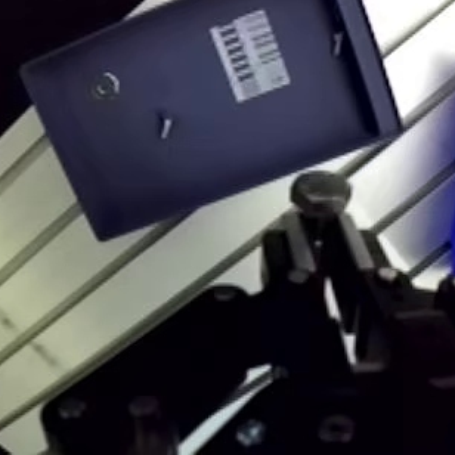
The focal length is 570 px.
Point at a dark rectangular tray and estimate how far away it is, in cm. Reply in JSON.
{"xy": [204, 99], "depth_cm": 36.2}
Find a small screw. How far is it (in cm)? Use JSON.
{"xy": [339, 424], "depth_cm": 8.1}
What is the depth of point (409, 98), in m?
0.366
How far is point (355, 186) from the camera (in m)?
0.387
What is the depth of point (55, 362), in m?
0.434
